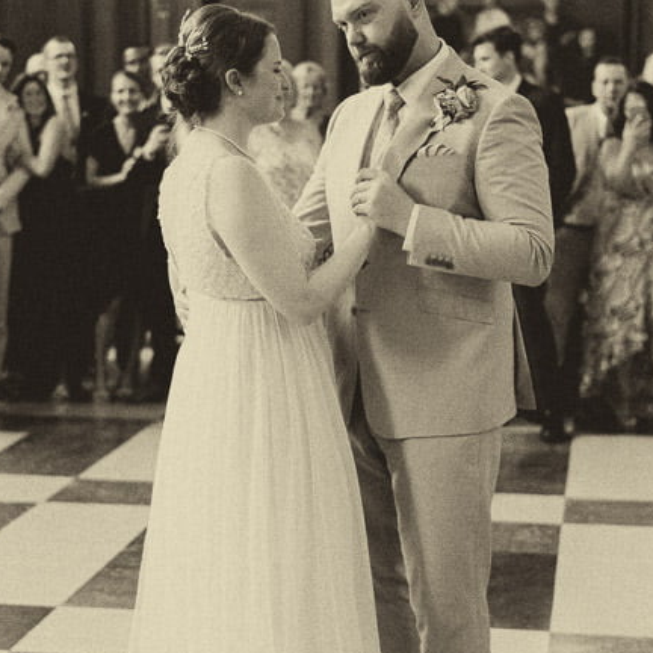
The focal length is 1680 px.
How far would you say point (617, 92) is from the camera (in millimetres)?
7133

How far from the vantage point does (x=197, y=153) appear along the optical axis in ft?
9.45

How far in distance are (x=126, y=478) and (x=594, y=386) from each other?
2.16m

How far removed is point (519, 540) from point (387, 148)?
257 centimetres

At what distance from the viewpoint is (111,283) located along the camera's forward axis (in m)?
7.77

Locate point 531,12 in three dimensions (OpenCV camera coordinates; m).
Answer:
(1.37, -2.10, 11.28)

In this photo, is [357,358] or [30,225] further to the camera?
[30,225]

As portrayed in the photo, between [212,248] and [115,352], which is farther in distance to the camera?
[115,352]

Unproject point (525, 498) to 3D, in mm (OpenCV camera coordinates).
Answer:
(690, 595, 5838)

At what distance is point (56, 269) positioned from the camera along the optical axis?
25.4 ft

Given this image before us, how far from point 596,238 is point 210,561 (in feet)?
14.6

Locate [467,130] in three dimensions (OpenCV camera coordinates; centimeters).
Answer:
(24, -34, 290)

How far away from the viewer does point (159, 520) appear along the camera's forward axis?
2.99 metres

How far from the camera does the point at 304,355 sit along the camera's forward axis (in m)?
2.91

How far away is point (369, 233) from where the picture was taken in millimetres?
2865

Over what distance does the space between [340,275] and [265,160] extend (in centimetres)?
413

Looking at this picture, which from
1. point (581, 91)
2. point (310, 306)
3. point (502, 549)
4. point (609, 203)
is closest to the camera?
point (310, 306)

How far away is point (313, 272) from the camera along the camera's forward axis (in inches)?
115

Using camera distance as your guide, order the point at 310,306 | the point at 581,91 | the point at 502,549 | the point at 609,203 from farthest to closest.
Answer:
1. the point at 581,91
2. the point at 609,203
3. the point at 502,549
4. the point at 310,306

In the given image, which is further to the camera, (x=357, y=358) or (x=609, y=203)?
(x=609, y=203)

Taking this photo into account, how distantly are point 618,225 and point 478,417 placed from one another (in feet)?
14.0

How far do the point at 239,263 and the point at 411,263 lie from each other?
292mm

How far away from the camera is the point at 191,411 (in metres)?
2.94
